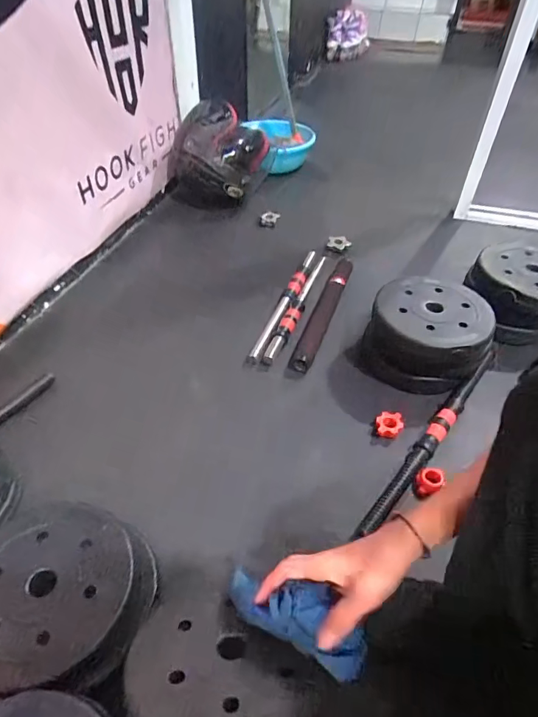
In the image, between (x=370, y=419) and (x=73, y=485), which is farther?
(x=370, y=419)

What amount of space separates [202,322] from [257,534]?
2.693ft

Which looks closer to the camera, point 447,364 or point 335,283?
point 447,364

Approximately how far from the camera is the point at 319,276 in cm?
109.0

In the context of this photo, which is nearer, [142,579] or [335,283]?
[142,579]

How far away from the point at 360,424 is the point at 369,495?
0.123 metres

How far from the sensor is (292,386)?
2.782 feet

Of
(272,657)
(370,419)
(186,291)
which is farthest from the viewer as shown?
(186,291)

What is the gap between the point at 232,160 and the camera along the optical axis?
4.307ft

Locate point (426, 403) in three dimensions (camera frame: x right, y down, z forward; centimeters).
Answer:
(30.3, 8.6, 83.8)

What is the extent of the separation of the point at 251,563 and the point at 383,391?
0.409 metres

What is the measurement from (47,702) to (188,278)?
1132 millimetres

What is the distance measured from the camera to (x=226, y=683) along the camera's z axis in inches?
16.64

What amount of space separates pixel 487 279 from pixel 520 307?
8.7cm

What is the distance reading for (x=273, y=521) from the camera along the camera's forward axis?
2.518 feet

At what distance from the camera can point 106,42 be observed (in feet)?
3.344

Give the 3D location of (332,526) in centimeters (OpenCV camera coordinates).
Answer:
(11.0, 29.2, 75.6)

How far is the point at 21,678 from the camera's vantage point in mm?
453

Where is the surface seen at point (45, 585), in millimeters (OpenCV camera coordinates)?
(-262, 266, 512)

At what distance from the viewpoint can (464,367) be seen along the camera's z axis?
2.615 feet

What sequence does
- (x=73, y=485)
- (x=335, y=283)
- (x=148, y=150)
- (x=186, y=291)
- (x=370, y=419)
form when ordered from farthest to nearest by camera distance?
1. (x=186, y=291)
2. (x=148, y=150)
3. (x=335, y=283)
4. (x=370, y=419)
5. (x=73, y=485)

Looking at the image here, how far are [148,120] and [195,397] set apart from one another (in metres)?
0.878

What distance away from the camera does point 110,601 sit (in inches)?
19.87
